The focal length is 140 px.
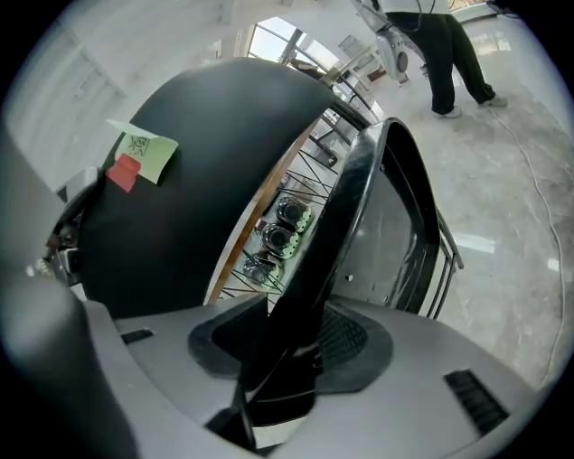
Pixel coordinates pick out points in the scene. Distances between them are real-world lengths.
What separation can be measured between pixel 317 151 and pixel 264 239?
1.44 metres

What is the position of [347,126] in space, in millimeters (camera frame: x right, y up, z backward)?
(1024, 1751, -1862)

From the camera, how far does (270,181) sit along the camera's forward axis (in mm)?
404

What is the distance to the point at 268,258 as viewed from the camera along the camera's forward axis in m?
1.51

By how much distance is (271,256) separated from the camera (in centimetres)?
155.0

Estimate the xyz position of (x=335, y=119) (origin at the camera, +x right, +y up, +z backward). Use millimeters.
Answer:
(631, 1423, -1424)

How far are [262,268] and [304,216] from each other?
0.71 m

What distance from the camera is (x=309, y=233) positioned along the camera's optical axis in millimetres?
1461

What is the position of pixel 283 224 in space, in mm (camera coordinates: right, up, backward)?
(-39, 54, -1475)

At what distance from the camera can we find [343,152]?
4.897ft

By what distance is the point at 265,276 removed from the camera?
138.4 cm

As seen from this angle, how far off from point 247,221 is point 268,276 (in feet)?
3.68

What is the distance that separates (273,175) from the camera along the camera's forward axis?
1.331 ft

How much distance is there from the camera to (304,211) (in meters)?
1.43

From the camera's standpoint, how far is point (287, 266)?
1479 millimetres
